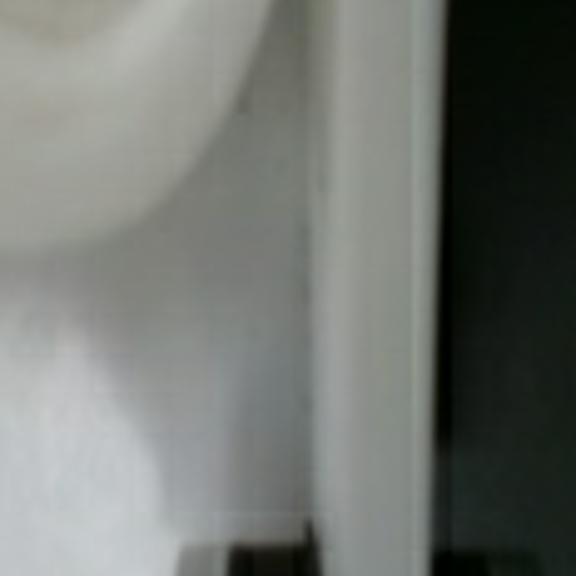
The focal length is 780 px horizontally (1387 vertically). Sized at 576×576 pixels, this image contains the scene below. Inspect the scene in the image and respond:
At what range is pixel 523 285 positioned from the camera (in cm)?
11.1

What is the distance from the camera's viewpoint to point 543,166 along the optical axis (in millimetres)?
107

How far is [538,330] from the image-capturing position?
11.2cm

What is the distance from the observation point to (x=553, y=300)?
111 mm

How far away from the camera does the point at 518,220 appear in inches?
4.27
